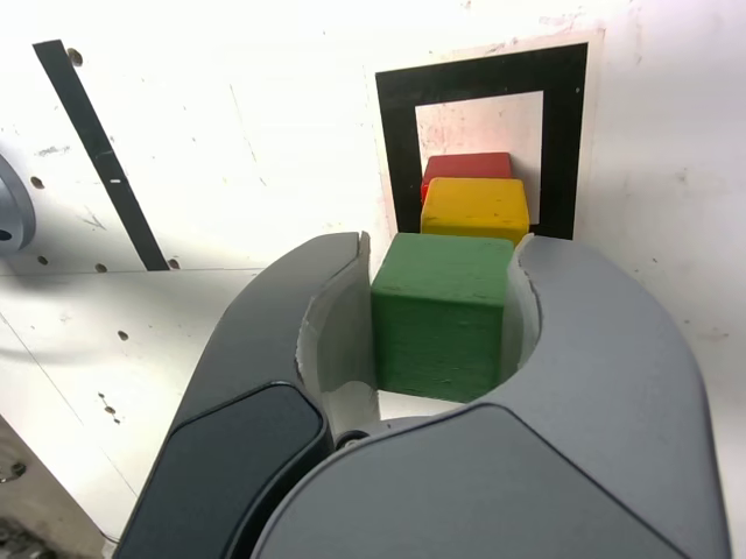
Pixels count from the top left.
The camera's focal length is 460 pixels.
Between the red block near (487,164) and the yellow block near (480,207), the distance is 55 millimetres.
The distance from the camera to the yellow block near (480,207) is 180 millimetres.
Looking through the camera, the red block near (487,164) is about 225 millimetres away.
